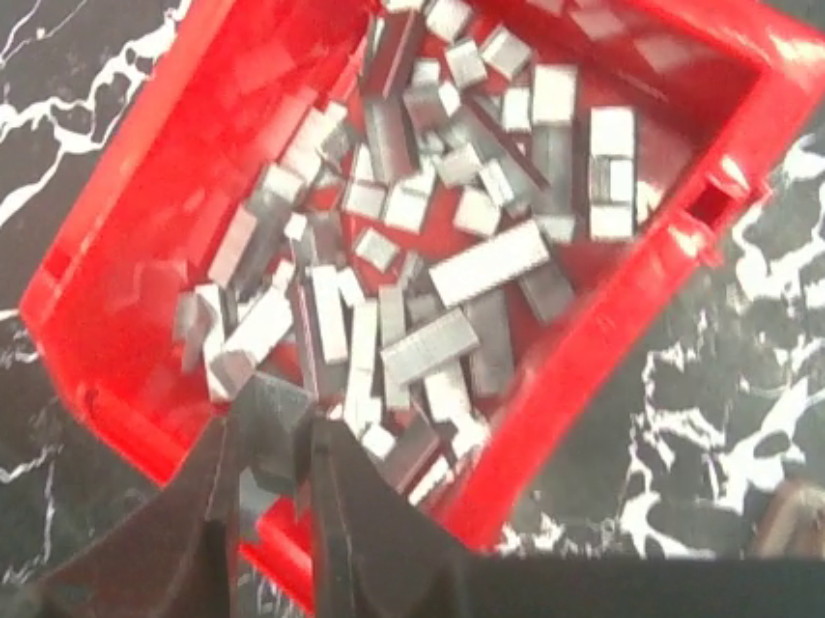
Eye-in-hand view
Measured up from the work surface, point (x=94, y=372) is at 0.046 meters.
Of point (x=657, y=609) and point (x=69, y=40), point (x=657, y=609) is higher.
